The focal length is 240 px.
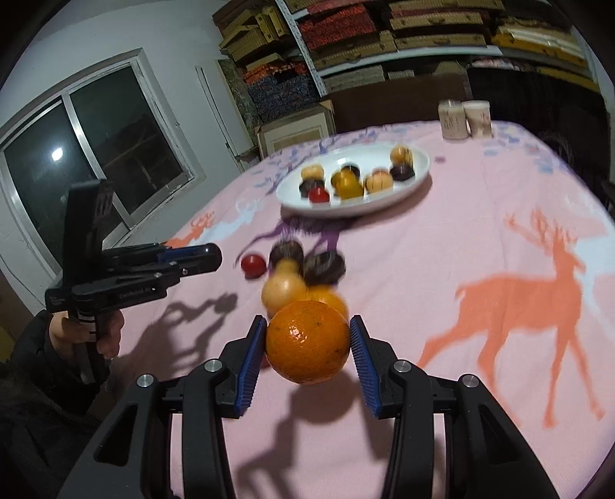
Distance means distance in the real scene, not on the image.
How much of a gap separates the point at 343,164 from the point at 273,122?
1400mm

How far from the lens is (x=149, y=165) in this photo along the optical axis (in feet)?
3.870

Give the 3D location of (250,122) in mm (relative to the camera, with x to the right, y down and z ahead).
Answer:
(-465, -1102, 1604)

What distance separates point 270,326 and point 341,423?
88mm

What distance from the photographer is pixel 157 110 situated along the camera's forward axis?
1079 millimetres

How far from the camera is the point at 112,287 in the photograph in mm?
128

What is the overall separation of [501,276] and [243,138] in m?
1.858

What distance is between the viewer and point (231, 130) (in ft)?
4.907

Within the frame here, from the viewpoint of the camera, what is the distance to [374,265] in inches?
9.14

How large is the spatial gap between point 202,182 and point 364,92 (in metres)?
1.194

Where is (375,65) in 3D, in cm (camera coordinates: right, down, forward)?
(39.0, -115.7, 99.5)

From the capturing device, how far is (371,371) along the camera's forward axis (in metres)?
0.074

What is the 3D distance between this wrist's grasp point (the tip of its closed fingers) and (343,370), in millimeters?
60

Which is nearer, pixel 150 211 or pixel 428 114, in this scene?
pixel 428 114

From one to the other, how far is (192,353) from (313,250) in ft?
0.615

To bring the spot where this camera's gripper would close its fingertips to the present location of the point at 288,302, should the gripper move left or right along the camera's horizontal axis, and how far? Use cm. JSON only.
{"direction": "left", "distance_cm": 2.0}

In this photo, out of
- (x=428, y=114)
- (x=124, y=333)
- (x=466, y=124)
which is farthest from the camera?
(x=428, y=114)

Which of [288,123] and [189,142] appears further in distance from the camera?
[288,123]

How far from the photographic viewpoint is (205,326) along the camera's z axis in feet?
0.820

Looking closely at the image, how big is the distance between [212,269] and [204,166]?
58.81 inches

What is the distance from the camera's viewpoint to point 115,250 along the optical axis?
7.52 inches

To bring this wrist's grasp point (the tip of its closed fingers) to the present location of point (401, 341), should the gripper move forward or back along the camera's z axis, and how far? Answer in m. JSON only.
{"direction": "forward", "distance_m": 0.032}

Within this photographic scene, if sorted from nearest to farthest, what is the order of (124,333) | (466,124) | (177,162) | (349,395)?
(349,395) < (124,333) < (466,124) < (177,162)

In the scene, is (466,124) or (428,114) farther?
(428,114)

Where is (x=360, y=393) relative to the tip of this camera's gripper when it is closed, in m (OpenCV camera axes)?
(0.034, 0.054, 0.013)

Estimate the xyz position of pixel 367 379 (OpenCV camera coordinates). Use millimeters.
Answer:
(21, 42, 76)

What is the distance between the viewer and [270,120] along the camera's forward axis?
1.619m
